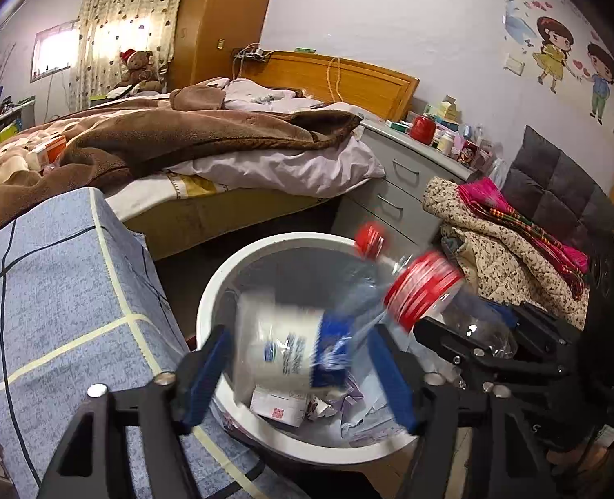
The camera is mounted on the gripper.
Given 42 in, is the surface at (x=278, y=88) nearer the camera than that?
no
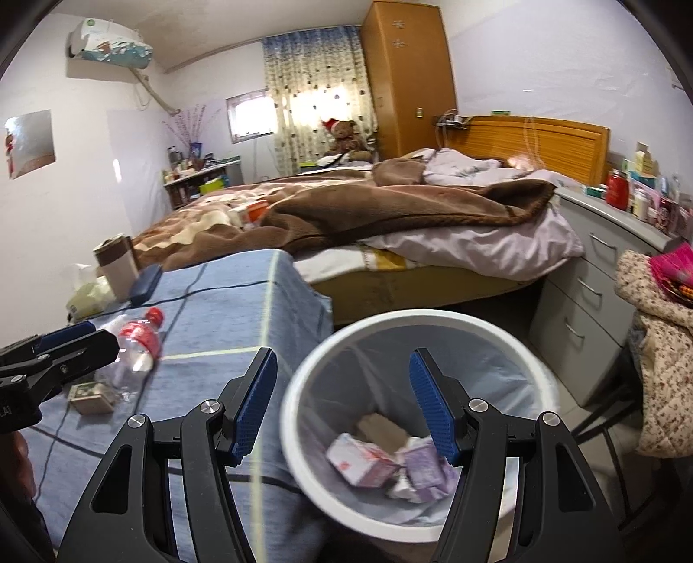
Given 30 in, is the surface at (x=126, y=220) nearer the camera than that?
no
